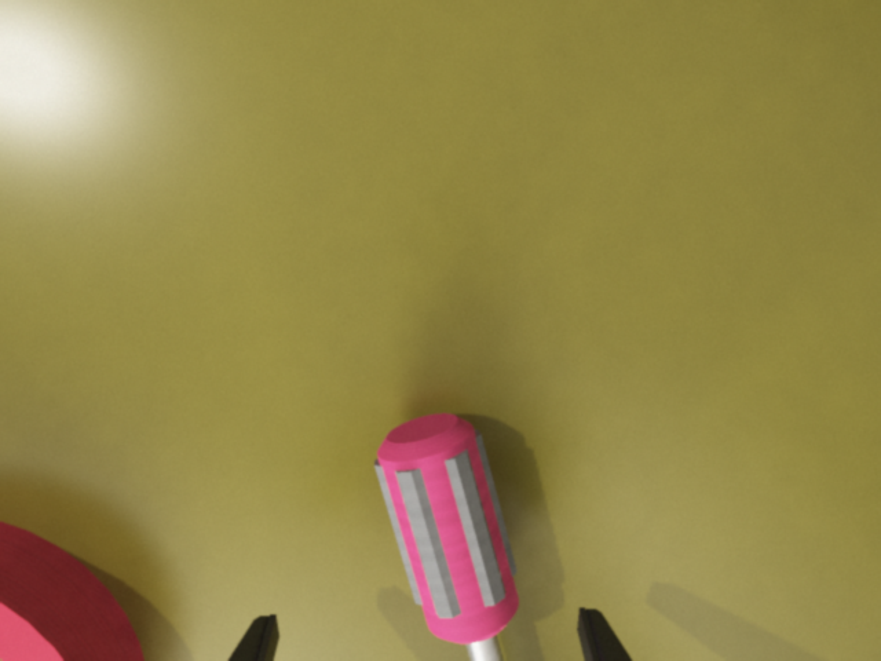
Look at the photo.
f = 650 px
Q: If the hand keeps moving straight where it points, how far until the fingertips are level with the spot at (508, 150) (m)? Digits only.
A: 0.053
Q: How big a vertical shift, in the gripper's frame, aims the gripper at the spot at (0, 412) (m)? Digits only. Positive means up.
A: +0.029
Q: Does the spot at (0, 412) lie on the left-hand or right-hand side of the gripper?
A: left
Q: How long is a straight line from the fingertips to the spot at (460, 592) (m)? Digits only.
A: 0.009
Q: does the gripper need to shift right to line up with the spot at (508, 150)
A: Yes.
Q: how far do I still have to push forward to be even with the spot at (0, 412)
Use m. Digits only.
A: 0.040
